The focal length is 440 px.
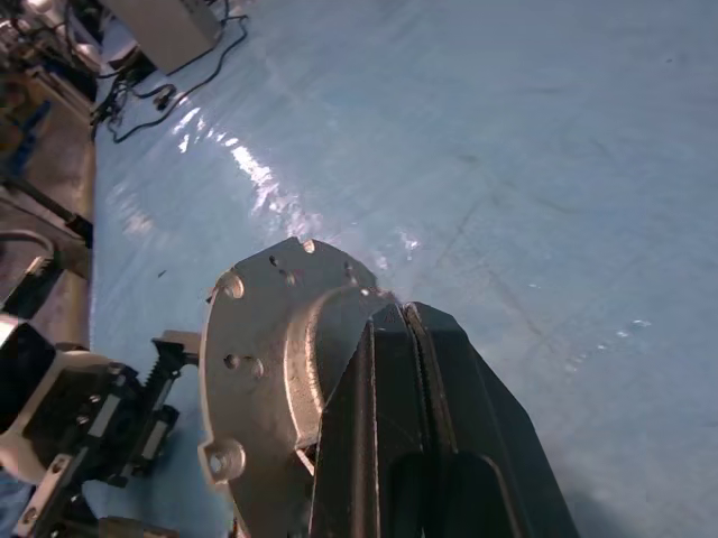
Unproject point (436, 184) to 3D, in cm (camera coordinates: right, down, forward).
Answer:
(5.0, -5.4, 27.1)

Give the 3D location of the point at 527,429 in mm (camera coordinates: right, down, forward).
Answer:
(26, 24, 67)

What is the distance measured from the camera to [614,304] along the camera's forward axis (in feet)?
0.579

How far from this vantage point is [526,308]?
0.639ft

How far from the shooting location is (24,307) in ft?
0.660

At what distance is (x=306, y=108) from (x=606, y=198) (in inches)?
12.01

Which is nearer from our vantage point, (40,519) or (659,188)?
(40,519)

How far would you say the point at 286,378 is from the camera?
0.316 feet

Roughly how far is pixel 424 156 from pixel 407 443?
0.843 ft

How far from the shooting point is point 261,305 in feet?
0.343

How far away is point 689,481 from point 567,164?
0.499ft

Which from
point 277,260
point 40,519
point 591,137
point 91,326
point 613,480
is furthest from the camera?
point 91,326

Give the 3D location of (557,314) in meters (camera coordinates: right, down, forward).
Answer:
(0.085, 0.018, 0.186)

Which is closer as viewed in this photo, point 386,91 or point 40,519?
point 40,519

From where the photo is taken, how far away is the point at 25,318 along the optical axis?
202 mm

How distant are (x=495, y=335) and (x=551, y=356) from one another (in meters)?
0.025

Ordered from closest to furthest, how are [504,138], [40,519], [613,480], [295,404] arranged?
1. [295,404]
2. [613,480]
3. [40,519]
4. [504,138]

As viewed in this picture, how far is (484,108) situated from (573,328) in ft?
0.568

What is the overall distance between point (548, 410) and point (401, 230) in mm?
131

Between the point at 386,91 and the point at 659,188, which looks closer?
the point at 659,188

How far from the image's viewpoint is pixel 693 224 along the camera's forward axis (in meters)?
0.178

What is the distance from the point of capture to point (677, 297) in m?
0.166

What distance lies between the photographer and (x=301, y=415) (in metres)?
0.091
